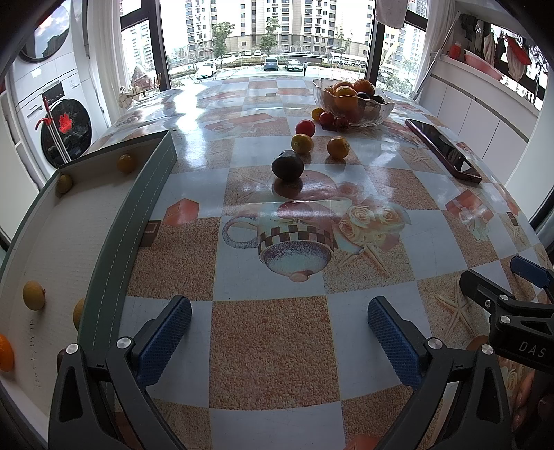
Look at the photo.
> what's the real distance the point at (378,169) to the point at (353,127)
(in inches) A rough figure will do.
about 4in
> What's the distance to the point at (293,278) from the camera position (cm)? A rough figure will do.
about 12cm
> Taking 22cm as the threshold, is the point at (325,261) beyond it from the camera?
no
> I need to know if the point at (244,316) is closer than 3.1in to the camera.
no
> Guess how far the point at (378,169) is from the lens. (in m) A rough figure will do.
about 0.20m
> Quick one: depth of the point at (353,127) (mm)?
about 258mm
